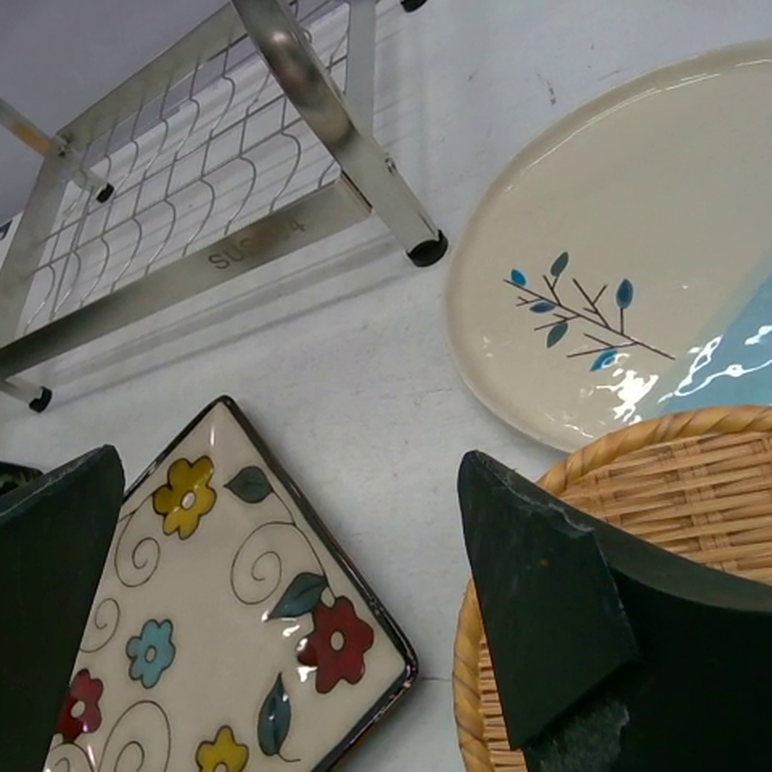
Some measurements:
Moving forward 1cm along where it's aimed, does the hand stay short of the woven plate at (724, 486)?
Yes
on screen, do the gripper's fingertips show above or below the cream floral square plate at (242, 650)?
Above
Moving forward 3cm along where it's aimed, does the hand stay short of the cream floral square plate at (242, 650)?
No
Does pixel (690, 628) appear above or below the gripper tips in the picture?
Below
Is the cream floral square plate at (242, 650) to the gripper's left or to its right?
Left
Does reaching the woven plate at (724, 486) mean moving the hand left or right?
Right
